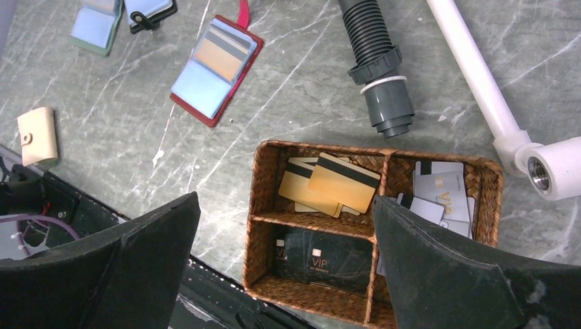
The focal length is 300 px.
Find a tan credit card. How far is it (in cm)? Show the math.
Pixel: (342, 181)
Opposite edges: (336, 200), (351, 164)
Apparent span = √((351 - 336)² + (200 - 164)²) = 39 px
Physical span ≈ 5.2 cm
Depth = focal length · physical span / apparent span = 300 · 5.2 / 39 = 40.0 cm
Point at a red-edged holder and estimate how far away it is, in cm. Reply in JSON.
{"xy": [210, 123], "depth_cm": 47.1}
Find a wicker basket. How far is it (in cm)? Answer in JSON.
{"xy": [340, 299], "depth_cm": 37.4}
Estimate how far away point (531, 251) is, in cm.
33.6
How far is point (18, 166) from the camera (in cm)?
61.4
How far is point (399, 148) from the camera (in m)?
0.39
